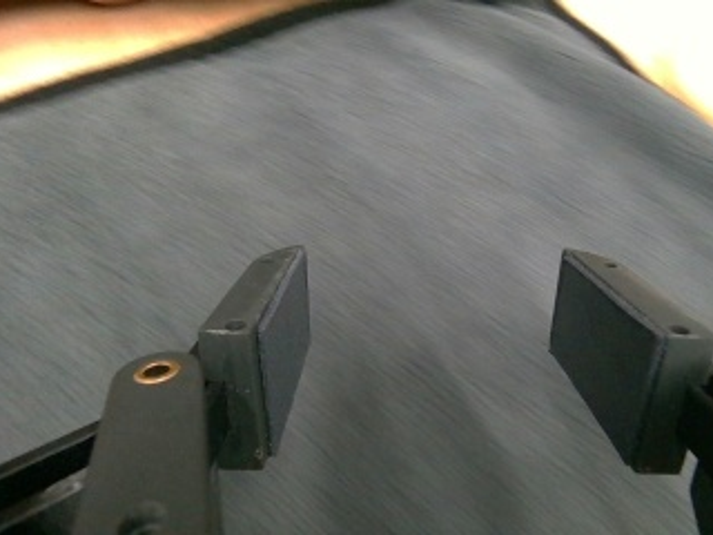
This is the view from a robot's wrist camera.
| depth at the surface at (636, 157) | 185 millimeters |
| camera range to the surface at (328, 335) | 140 millimeters |
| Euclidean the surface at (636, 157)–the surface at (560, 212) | 49 millimeters |
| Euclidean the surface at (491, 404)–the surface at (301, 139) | 112 millimeters |
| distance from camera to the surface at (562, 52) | 216 millimeters |
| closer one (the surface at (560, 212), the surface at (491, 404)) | The surface at (491, 404) |
